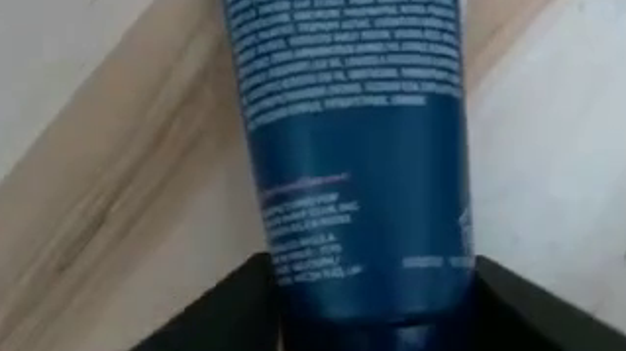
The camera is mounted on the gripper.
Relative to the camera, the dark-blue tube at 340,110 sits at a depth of 88 millimeters.
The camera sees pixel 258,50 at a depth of 91 millimeters.
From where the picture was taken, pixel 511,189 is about 107 millimeters away.
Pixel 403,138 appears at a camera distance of 88 millimeters.
